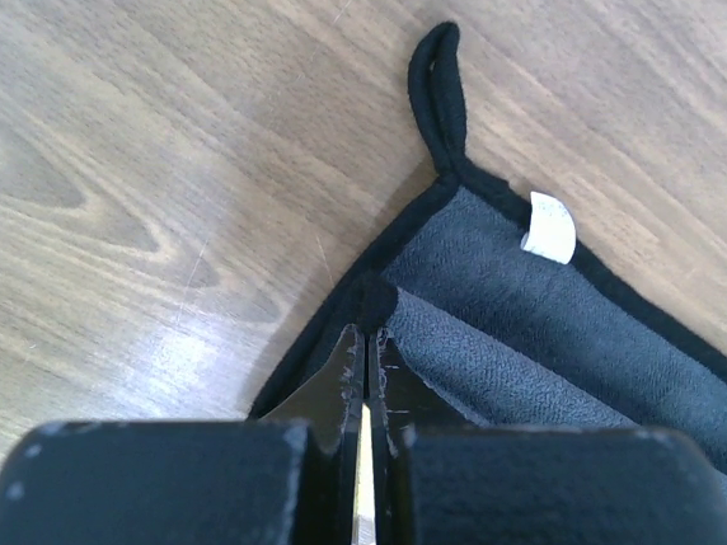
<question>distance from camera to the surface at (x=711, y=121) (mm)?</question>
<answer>189 millimetres</answer>
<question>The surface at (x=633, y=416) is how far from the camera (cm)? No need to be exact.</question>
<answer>22 centimetres</answer>
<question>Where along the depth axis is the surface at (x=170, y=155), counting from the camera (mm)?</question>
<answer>168 millimetres</answer>
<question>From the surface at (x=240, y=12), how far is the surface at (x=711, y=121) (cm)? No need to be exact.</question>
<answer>18 centimetres</answer>
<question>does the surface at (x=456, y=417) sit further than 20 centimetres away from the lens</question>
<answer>no</answer>
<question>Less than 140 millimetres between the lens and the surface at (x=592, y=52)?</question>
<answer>no</answer>
